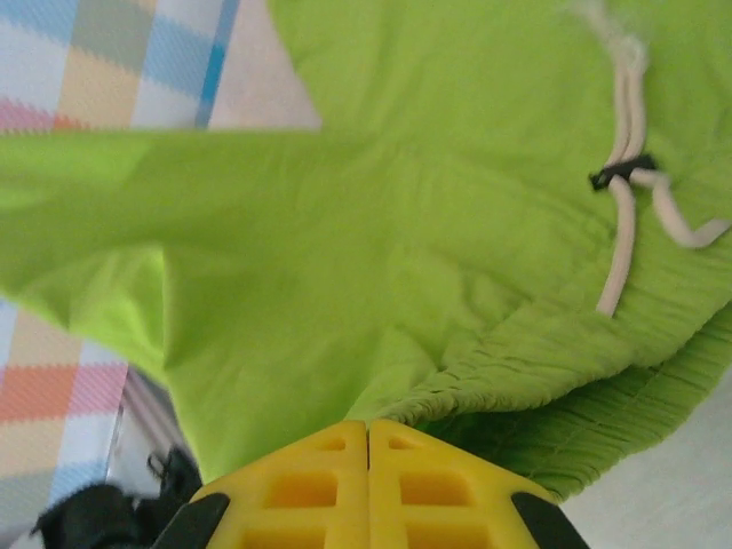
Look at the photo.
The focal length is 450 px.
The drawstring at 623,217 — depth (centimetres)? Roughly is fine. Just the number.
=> 21
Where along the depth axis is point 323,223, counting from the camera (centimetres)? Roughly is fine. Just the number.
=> 33
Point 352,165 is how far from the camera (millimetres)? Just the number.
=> 342
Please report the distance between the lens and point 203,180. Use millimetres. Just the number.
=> 325
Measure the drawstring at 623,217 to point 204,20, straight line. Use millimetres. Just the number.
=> 672
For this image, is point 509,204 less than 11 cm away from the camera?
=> nope
